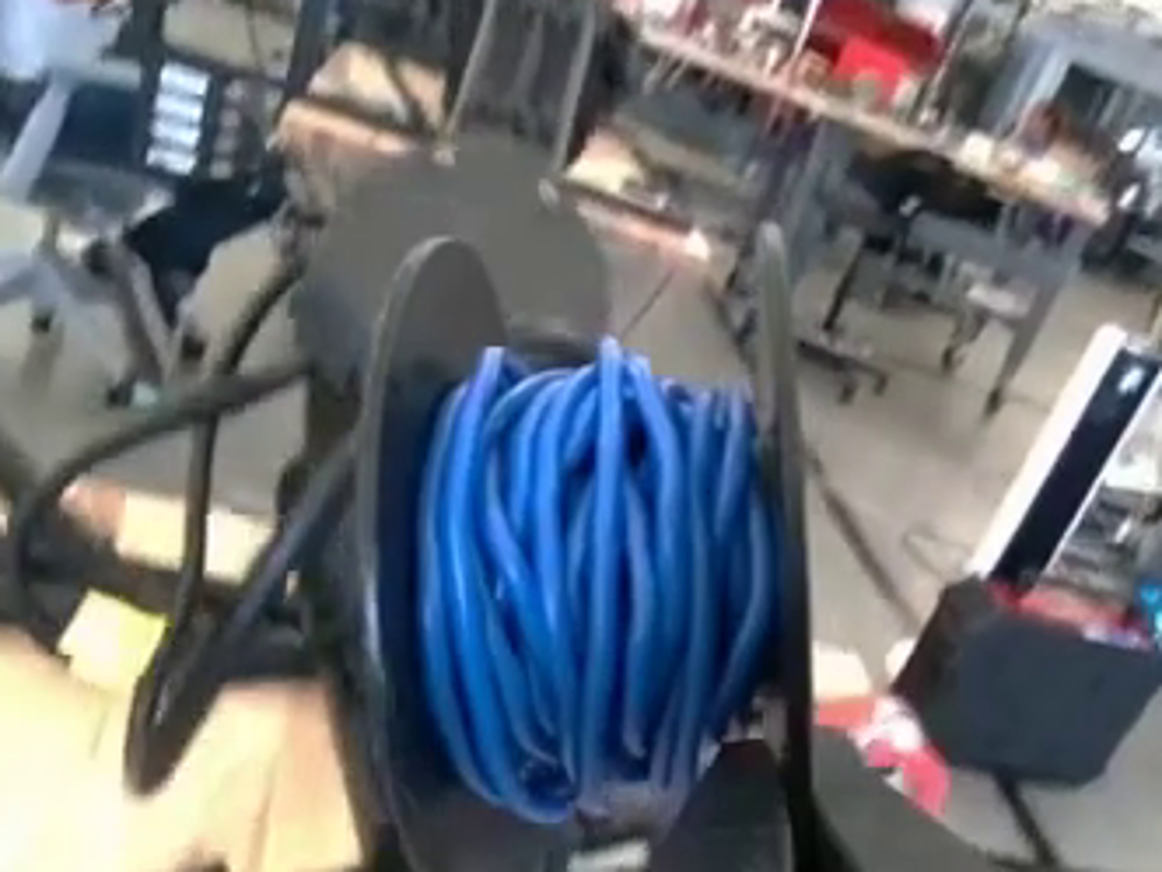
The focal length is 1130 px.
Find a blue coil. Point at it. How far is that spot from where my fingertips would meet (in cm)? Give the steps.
Where the fingertips would meet: pixel (784, 797), depth ~ 10.9 cm
Blue coil: pixel (596, 558), depth ~ 11.8 cm
Ahead = object depth - fingertip depth = 11.8 - 10.9 = 0.9 cm
Right of the fingertips ~ -1.9 cm
Down from the fingertips ~ -2.3 cm
Total distance = sqrt(ahead**2 + right**2 + down**2) = sqrt(0.9**2 + (-1.9)**2 + (-2.3)**2) = 3.1 cm
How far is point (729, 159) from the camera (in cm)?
490.2
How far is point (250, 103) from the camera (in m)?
2.034
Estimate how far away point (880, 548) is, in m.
3.559
